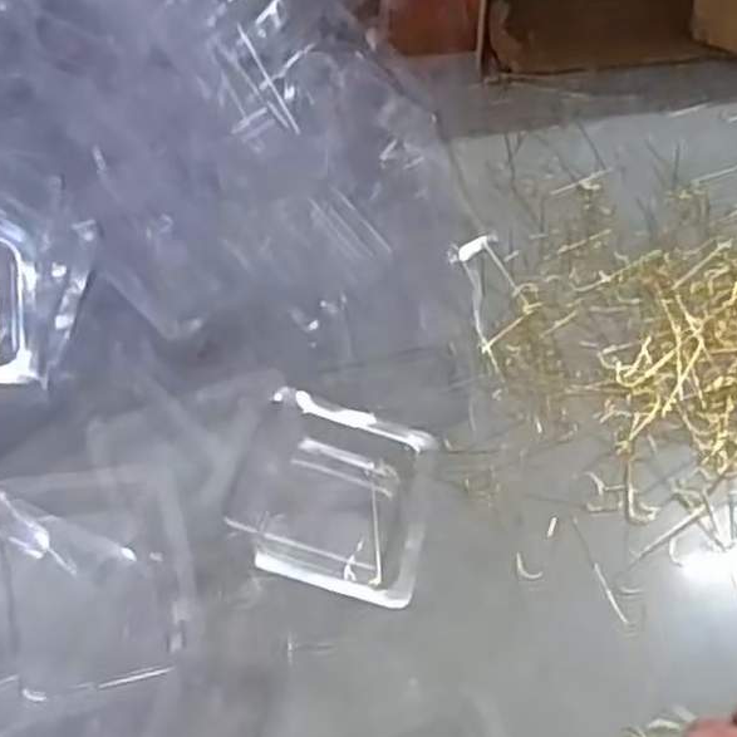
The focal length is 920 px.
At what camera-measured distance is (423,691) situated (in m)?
0.380

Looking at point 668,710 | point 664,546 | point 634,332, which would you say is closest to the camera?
point 668,710

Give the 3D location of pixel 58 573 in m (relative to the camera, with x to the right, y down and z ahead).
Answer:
(-0.125, 0.085, 0.398)

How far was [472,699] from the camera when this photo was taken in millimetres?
374

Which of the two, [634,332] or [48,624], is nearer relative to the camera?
[48,624]

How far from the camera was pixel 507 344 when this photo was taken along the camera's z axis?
49.6cm

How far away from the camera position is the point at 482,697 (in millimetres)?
374

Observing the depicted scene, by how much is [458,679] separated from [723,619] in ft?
0.387

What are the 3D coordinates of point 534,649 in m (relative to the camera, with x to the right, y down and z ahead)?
(0.071, 0.120, 0.384)

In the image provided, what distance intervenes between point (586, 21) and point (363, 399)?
40.4 centimetres

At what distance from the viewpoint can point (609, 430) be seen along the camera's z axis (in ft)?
1.486

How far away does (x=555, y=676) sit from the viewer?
0.376 m

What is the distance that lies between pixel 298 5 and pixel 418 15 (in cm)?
20.3

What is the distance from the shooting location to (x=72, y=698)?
38.3cm

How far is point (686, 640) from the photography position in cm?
37.7

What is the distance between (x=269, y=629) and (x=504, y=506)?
0.120 m

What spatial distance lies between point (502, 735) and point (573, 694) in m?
0.034

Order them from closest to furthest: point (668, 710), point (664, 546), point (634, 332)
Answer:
1. point (668, 710)
2. point (664, 546)
3. point (634, 332)

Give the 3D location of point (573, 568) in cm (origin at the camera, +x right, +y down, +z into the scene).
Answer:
(9.3, 9.1, 40.5)

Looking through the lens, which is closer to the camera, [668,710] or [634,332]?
[668,710]

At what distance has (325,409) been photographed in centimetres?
43.0

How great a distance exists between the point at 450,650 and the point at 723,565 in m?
0.130
